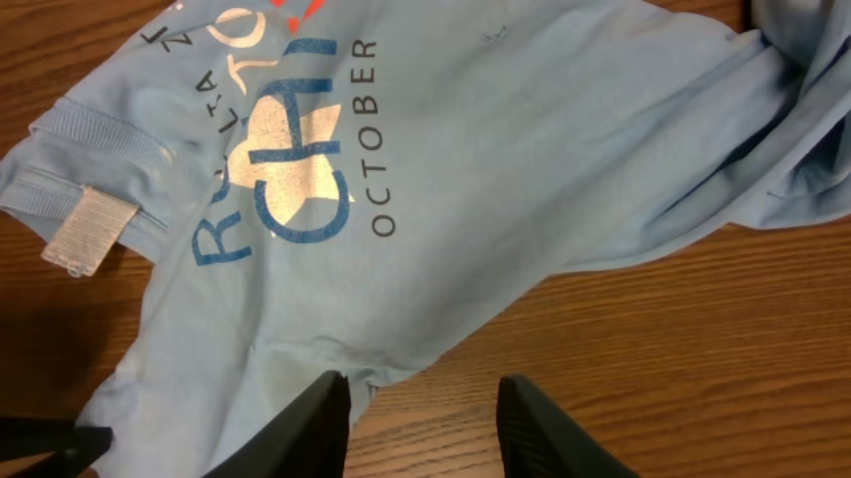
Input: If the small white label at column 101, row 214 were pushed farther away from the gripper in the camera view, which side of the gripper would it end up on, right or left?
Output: left
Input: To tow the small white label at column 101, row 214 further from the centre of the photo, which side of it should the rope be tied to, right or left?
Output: left
